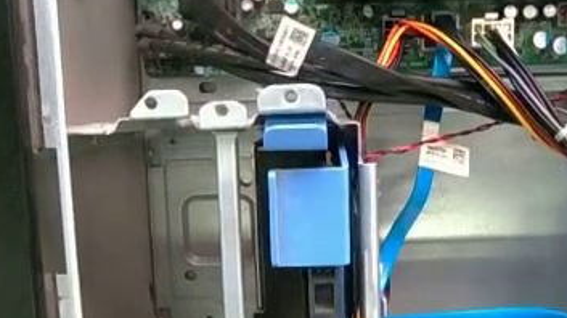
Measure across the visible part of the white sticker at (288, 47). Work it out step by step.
Actual size ≈ 2.0 cm
Edges: (278, 71), (300, 23)
Size in pixels = √((300 - 278)² + (71 - 23)²) = 53 px
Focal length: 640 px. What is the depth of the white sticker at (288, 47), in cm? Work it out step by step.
Distance from the camera = focal length · actual size / size in pixels = 640 · 2.0 / 53 = 24.2 cm
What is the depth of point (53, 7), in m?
0.152
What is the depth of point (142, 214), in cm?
30.9
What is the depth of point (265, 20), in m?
0.297
